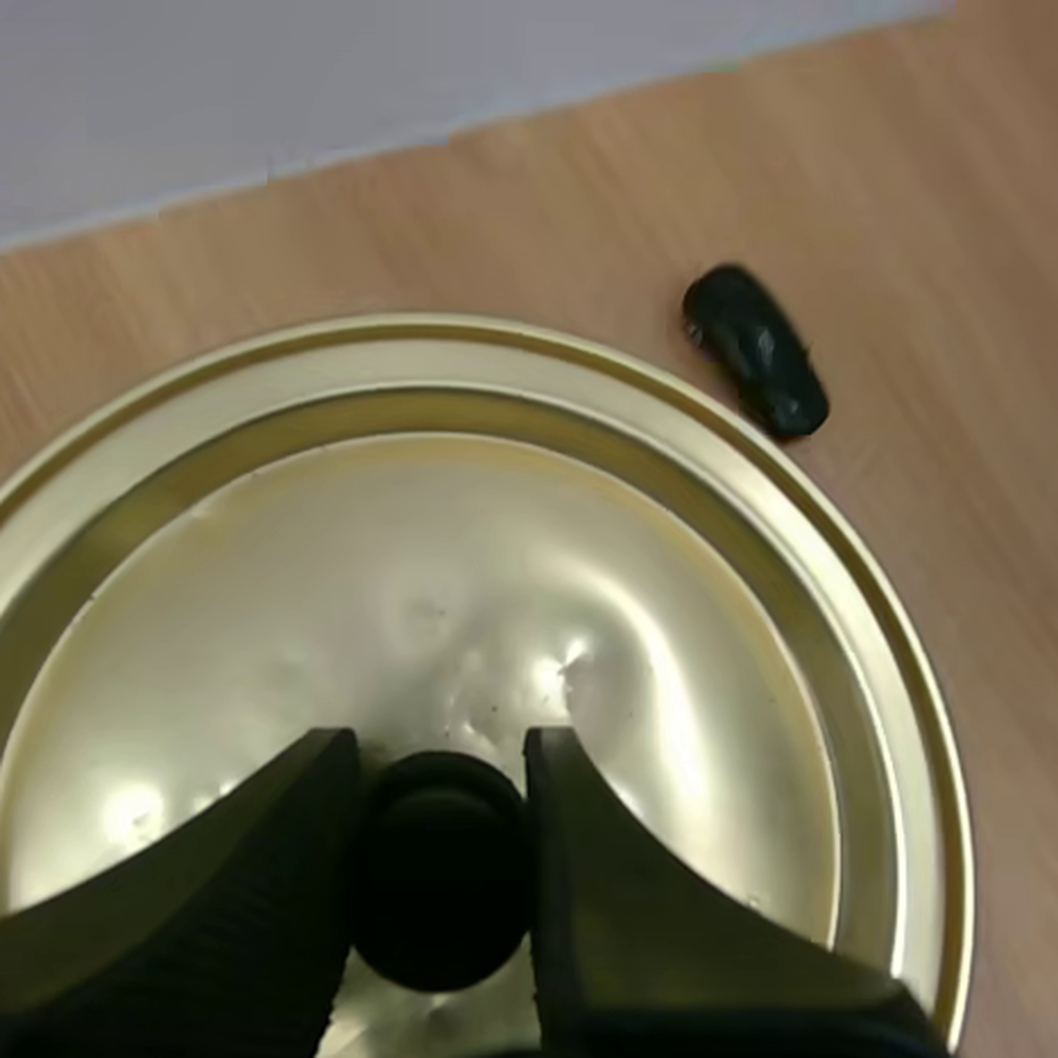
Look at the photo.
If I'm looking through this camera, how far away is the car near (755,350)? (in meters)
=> 0.305 m, roughly.
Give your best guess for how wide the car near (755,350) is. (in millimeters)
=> Roughly 28 mm.
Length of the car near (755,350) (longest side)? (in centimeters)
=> 6.7 cm end to end.
